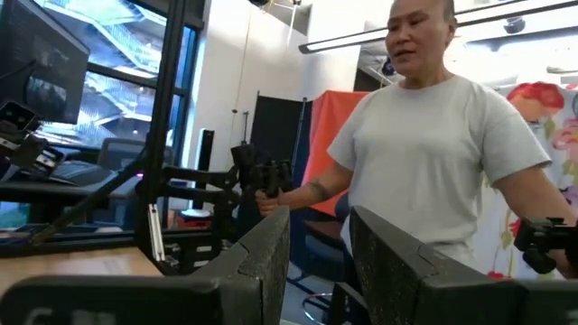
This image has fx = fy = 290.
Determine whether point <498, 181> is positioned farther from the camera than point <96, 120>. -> No.
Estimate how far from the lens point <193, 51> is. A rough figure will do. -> Roughly 3.1 m from the viewpoint.
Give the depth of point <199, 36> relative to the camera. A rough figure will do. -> About 3.1 m from the camera.
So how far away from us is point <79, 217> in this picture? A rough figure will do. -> Roughly 0.7 m from the viewpoint.
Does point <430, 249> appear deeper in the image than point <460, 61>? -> No.
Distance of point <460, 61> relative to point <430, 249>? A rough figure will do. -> Close to 3.8 m.
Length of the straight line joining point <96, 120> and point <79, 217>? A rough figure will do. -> Straight line: 2.6 m.
